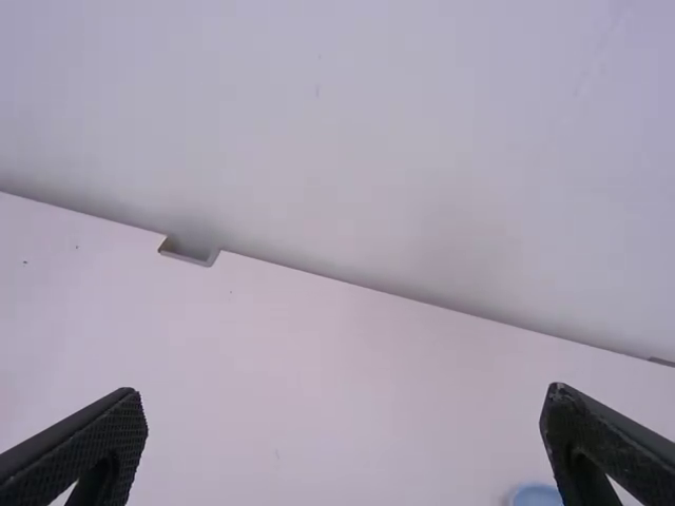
Comparing the point at [218, 209] with the point at [396, 467], the nearer to the camera is the point at [396, 467].
The estimated distance from the point at [228, 188] to the point at [97, 320] is 7 inches.
The point at [75, 365] has a depth from the camera of 14 inches.
From where the picture was taken, the point at [228, 188] is about 18 inches away.
